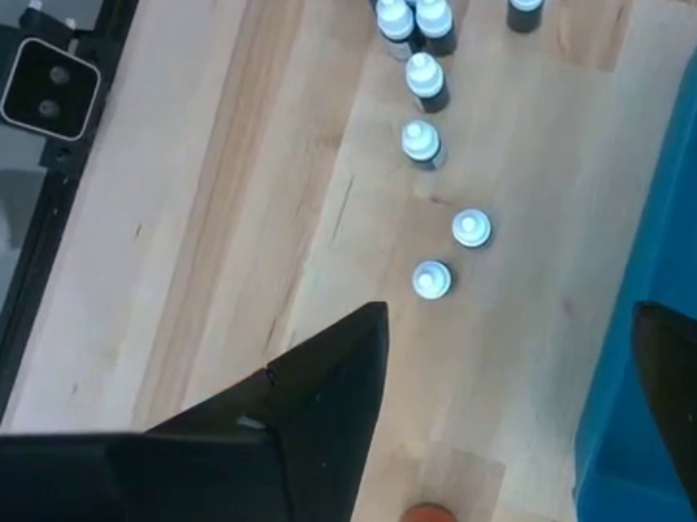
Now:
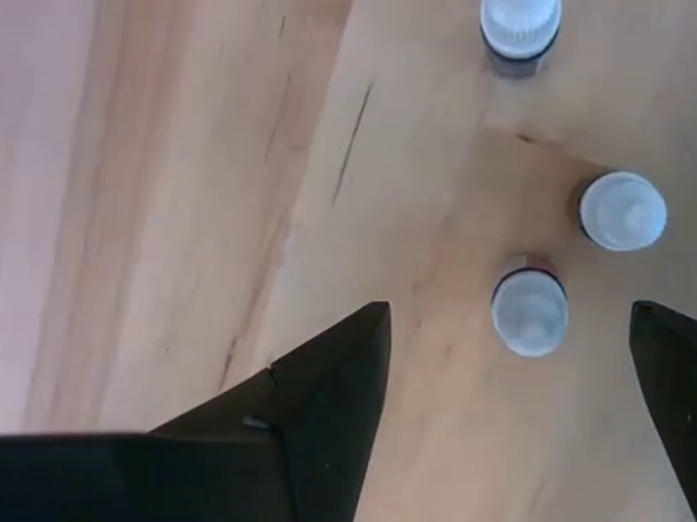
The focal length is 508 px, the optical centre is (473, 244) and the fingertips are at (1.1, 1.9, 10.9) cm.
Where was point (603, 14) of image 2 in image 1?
[471, 133]
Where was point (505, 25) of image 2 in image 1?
[411, 147]
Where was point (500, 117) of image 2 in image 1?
[420, 190]
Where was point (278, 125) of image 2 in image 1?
[303, 198]
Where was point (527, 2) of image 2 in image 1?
[416, 137]
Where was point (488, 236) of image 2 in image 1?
[416, 254]
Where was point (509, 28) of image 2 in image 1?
[413, 148]
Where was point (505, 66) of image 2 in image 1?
[419, 164]
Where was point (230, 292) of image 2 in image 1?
[274, 292]
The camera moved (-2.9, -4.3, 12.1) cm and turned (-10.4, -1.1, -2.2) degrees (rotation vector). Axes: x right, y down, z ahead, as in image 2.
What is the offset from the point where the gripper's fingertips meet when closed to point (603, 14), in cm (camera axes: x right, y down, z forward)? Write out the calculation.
Match in image 1: (471, 133)
Lens distortion: small
With the camera's turn undone = (471, 133) rotated by (10.4, 1.1, 2.2) degrees = (487, 31)
Disparity in x = 487 - 603 = -116 px
Pixels from centre = 487 - 473 = 14 px
Depth = (focal length * move right - pixels from centre * move ahead) / disparity = (508 * (-2.9) - 14 * 12.1) / (-116) = (-1473.2 - 169.4) / (-116) = -1642.6 / (-116) = 14.2 cm
Right of the camera = (x - centre x) * depth / focal length = (603 - 473) * 14.2 / 508 = 3.6 cm
Down from the camera = (y - centre y) * depth / focal length = (14 - 244) * 14.2 / 508 = -6.4 cm
From the fingertips = (right, down, depth) - fingertips = (3.6, -6.4, 14.2) - (1.1, 1.9, 10.9) = (2.5, -8.3, 3.3) cm
Would closing now pinch that exact spot? no
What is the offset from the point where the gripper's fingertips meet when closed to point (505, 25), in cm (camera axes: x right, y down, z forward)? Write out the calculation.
Match in image 1: (411, 147)
Lens distortion: small
With the camera's turn undone = (411, 147) rotated by (10.4, 1.1, 2.2) degrees = (424, 45)
Disparity in x = 424 - 505 = -81 px
Pixels from centre = 424 - 473 = -49 px
Depth = (focal length * move right - pixels from centre * move ahead) / disparity = (508 * (-2.9) - (-49) * 12.1) / (-81) = (-1473.2 - (-592.9)) / (-81) = -880.3 / (-81) = 10.9 cm
Right of the camera = (x - centre x) * depth / focal length = (505 - 473) * 10.9 / 508 = 0.7 cm
Down from the camera = (y - centre y) * depth / focal length = (25 - 244) * 10.9 / 508 = -4.7 cm
From the fingertips = (right, down, depth) - fingertips = (0.7, -4.7, 10.9) - (1.1, 1.9, 10.9) = (-0.4, -6.6, 0.0) cm
Would closing now pinch that exact spot? no
